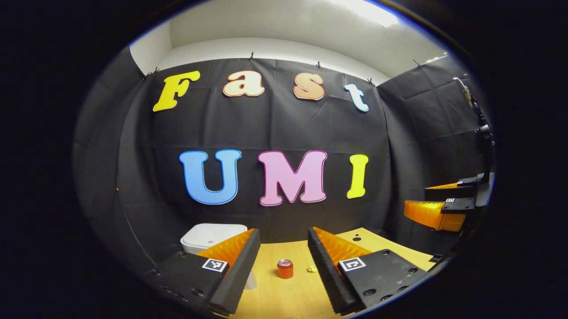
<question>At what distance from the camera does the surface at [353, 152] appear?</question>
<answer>Roughly 30.0 inches.</answer>
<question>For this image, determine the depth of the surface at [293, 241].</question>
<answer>Roughly 29.2 inches.</answer>
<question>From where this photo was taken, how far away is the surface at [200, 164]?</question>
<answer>Roughly 24.8 inches.</answer>
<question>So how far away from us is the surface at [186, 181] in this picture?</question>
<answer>Roughly 24.1 inches.</answer>
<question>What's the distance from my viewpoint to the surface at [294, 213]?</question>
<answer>Roughly 28.5 inches.</answer>
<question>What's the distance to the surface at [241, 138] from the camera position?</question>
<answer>Roughly 26.9 inches.</answer>
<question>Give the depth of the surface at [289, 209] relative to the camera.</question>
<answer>Roughly 28.4 inches.</answer>
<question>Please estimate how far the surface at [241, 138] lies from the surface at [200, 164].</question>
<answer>Roughly 10.1 inches.</answer>
